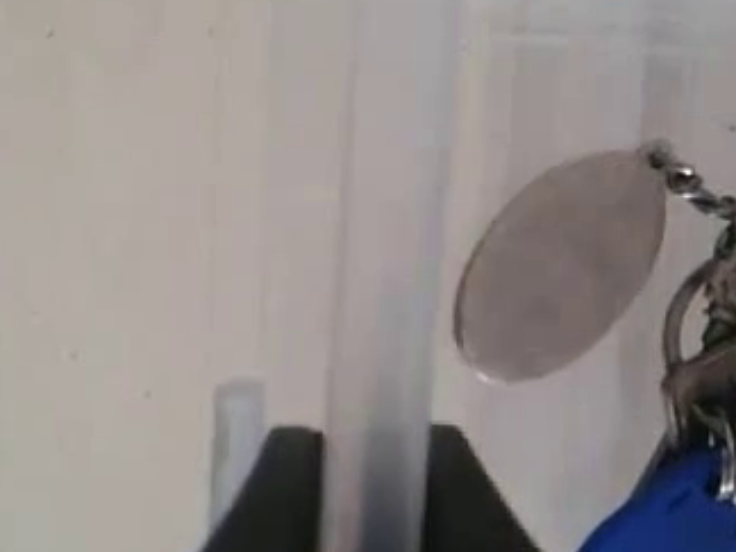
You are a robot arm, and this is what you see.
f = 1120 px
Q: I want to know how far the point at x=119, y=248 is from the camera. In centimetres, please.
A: 29.3 centimetres
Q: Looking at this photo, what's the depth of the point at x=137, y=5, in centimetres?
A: 28.4 centimetres
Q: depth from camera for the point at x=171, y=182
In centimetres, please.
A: 29.4 centimetres
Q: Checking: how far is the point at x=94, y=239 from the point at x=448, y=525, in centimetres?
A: 21.2 centimetres
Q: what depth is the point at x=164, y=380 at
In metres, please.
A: 0.302 metres
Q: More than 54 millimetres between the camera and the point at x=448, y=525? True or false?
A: True
